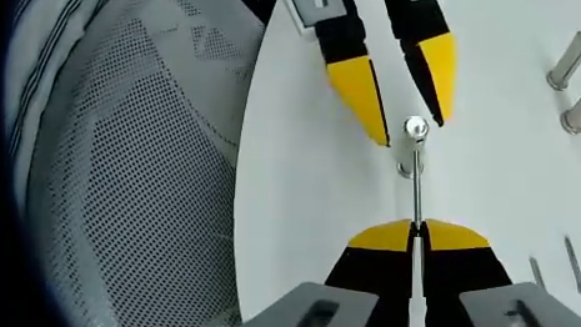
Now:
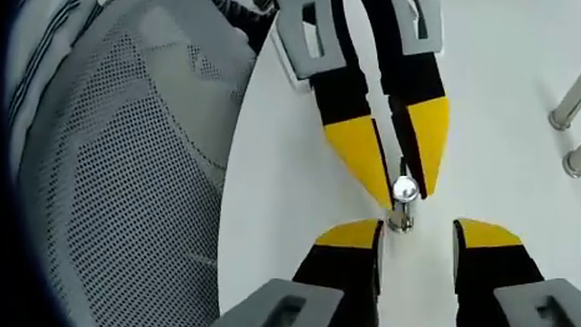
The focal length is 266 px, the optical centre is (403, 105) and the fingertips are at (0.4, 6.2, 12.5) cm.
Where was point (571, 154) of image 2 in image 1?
[568, 112]
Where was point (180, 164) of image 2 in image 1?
[193, 136]
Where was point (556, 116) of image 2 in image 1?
[553, 76]
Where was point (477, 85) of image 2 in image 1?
[478, 47]
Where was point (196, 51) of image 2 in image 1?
[199, 34]
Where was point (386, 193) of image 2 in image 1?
[382, 129]
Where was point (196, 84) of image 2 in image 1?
[204, 64]
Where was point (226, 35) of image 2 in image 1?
[235, 10]
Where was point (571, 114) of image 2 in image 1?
[567, 74]
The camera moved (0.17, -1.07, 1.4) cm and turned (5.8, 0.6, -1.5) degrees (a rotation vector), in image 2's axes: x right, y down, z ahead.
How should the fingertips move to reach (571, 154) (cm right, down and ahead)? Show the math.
Same point in image 1: (568, 112)
Lens distortion: too large to triangulate
Depth ~ 19.6 cm
Right of the camera ~ 14.7 cm
Down from the camera ~ 4.3 cm
Offset = (right, down, depth) - fingertips = (14.7, 4.3, 19.6) - (0.4, 6.2, 12.5) = (14.3, -1.9, 7.1) cm
Would closing now pinch that exact spot? no
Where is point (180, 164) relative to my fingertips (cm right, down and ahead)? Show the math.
Same point in image 1: (193, 136)
Lens distortion: too large to triangulate
Depth ~ 16.8 cm
Right of the camera ~ -19.7 cm
Down from the camera ~ 5.2 cm
Offset = (right, down, depth) - fingertips = (-19.7, 5.2, 16.8) - (0.4, 6.2, 12.5) = (-20.1, -1.0, 4.3) cm
Would closing now pinch that exact spot? no
